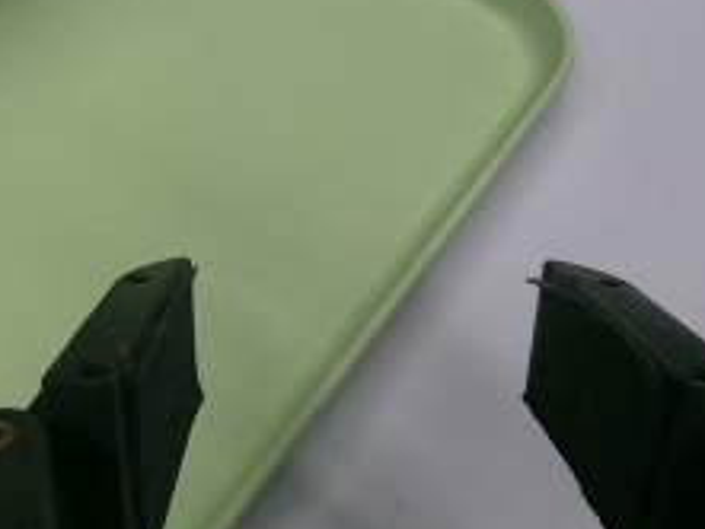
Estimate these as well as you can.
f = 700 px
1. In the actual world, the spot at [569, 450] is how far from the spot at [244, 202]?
11.4 cm
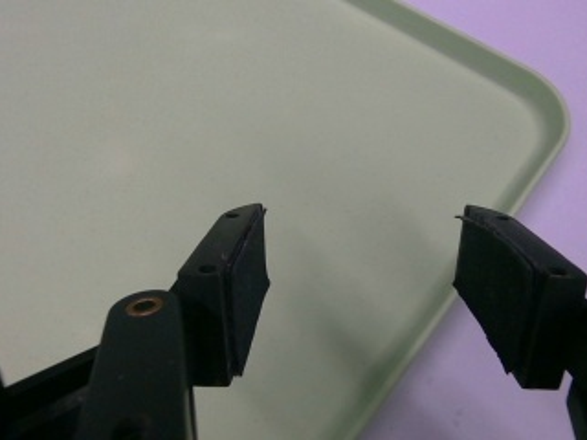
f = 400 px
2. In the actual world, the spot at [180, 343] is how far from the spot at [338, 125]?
15.4 cm
